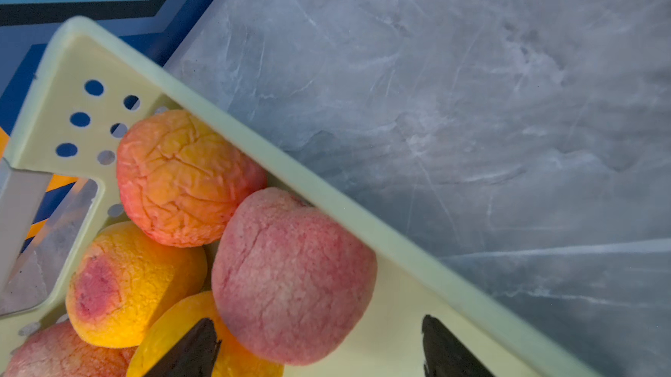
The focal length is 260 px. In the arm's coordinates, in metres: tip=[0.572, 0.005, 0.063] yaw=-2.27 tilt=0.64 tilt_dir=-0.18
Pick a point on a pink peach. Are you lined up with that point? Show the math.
Pink peach: pixel (293, 276)
Spot straight below the gripper: (319, 332)
Offset right in the image ≈ -0.004 m
Offset up in the image ≈ 0.022 m
Image right, in the arm's axes = (cos(yaw), sin(yaw)) = (cos(-2.27), sin(-2.27)) = (-0.644, -0.765)
Image up, in the arm's axes = (-sin(yaw), cos(yaw)) = (0.765, -0.644)
Move = offset right · image right + offset up · image up = -0.004 · (-0.644, -0.765) + 0.022 · (0.765, -0.644) = (0.019, -0.011) m
Goal = tip + move = (0.572, 0.005) + (0.019, -0.011) = (0.591, -0.006) m
Length of the move = √(0.019² + (-0.011)²) = 0.022 m
Lined up (within 0.02 m)? 0.022 ≥ 0.02, so no
